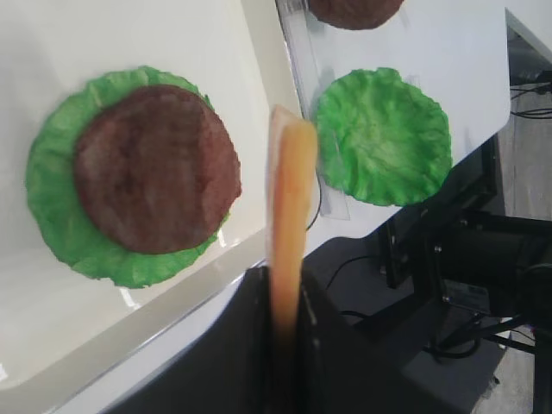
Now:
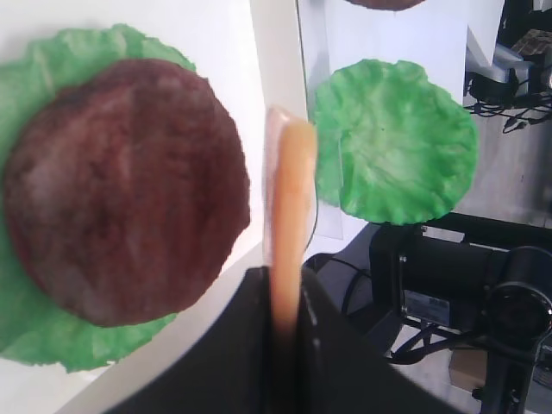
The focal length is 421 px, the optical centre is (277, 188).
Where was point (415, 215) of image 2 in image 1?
[413, 196]
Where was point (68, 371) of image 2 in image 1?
[115, 284]
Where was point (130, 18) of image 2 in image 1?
[157, 59]
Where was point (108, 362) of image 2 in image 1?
[143, 286]
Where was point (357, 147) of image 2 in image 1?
[357, 142]
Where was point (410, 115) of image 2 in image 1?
[393, 110]
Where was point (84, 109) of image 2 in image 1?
[114, 115]
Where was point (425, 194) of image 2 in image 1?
[417, 177]
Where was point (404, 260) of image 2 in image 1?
[439, 249]
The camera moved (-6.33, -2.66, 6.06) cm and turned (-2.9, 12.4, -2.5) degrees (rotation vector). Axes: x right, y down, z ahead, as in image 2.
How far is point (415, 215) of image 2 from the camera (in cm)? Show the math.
In image 1: (413, 196)
Lens distortion: small
Corrected for the turn = (413, 196) rotated by (2.9, -12.4, 2.5) degrees = (318, 178)
Parallax in x = 318 - 415 = -97 px
Pixels from centre = 318 - 277 = 41 px
Depth = (focal length * move right - pixels from centre * move ahead) / parallax = (421 * (-6.33) - 41 * 6.06) / (-97) = (-2664.93 - 248.46) / (-97) = -2913.39 / (-97) = 30.0 cm
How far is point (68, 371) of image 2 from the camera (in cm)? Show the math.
In image 1: (115, 284)
Lens distortion: small
Corrected for the turn = (115, 284) rotated by (2.9, -12.4, 2.5) degrees = (-3, 262)
Parallax in y = 262 - 371 = -109 px
Pixels from centre = 262 - 188 = 74 px
Depth = (focal length * move down - pixels from centre * move ahead) / parallax = (421 * (-2.66) - 74 * 6.06) / (-109) = (-1119.86 - 448.44) / (-109) = -1568.3 / (-109) = 14.4 cm
